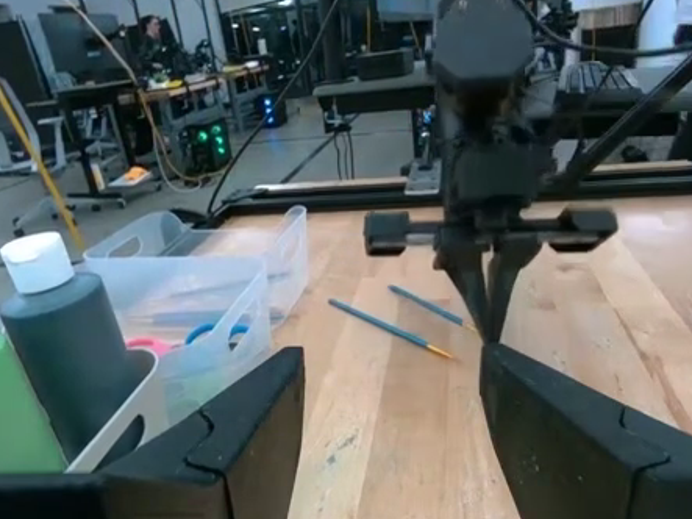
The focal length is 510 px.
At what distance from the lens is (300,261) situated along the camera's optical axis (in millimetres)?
542

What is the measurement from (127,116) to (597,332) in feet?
14.97

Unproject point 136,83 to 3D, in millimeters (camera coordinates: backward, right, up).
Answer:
(-3825, -1583, 1327)

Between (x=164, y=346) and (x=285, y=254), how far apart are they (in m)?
0.14

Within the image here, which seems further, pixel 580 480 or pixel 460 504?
pixel 460 504

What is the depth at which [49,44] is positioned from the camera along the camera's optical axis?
347.9 cm

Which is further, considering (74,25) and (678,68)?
(74,25)

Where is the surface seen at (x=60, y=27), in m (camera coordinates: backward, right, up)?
(-3.485, -1.976, 1.602)

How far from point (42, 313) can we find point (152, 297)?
0.761 ft

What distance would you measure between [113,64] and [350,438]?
13.177ft

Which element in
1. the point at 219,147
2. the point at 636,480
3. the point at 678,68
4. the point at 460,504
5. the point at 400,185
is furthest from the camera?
the point at 219,147

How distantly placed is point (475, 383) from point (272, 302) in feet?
0.67

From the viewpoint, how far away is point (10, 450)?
20.8 centimetres

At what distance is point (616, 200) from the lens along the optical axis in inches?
26.76

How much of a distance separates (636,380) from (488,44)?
0.815 feet

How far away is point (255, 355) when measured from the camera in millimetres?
416

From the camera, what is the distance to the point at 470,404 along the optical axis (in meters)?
0.35

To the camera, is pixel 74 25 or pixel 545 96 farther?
pixel 74 25

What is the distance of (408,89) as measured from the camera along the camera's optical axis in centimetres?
105.7

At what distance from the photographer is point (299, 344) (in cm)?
44.5

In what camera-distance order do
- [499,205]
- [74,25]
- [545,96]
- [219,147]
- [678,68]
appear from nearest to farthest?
[499,205], [678,68], [545,96], [74,25], [219,147]

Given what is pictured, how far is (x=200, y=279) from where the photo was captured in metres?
0.45

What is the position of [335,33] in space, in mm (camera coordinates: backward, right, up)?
(-1117, -24, 494)
